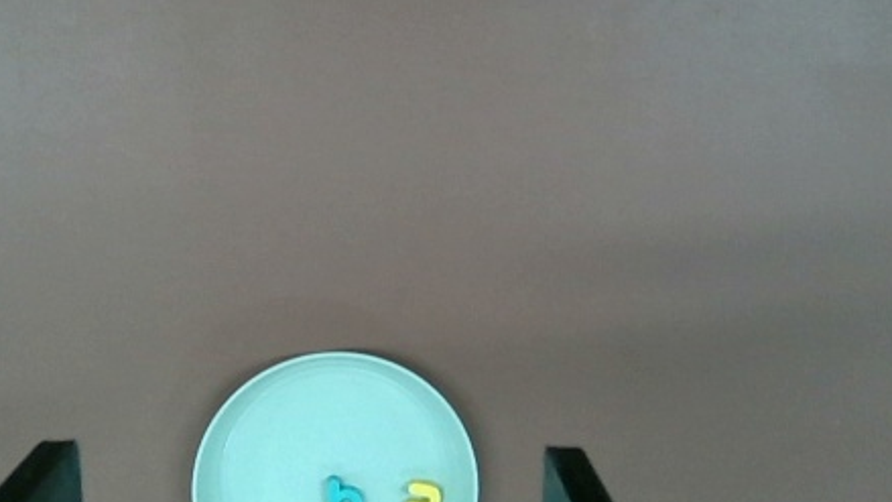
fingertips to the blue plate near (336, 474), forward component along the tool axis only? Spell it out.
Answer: Thirty-eight centimetres.
